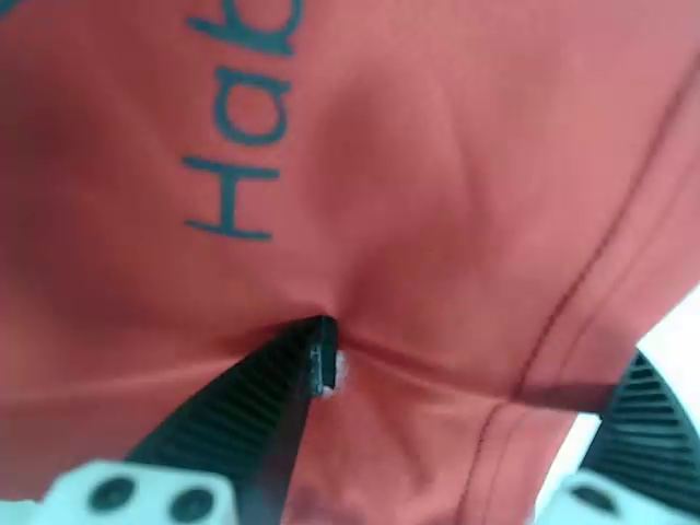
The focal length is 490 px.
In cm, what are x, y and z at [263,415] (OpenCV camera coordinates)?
(-1.9, 2.9, 9.5)

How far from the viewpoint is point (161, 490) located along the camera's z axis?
7.2 centimetres

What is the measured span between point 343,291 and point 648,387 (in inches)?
2.75

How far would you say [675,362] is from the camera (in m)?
0.12

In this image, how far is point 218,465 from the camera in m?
0.08

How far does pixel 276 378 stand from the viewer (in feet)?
0.35

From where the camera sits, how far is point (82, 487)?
0.07m

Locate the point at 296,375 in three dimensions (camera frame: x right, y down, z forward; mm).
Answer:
(-14, 25, 108)

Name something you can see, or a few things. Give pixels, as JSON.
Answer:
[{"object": "red cloth", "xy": [361, 164]}]

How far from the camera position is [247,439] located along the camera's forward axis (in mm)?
89

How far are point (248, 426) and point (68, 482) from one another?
30 millimetres

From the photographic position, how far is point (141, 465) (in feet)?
0.26

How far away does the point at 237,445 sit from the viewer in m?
0.09
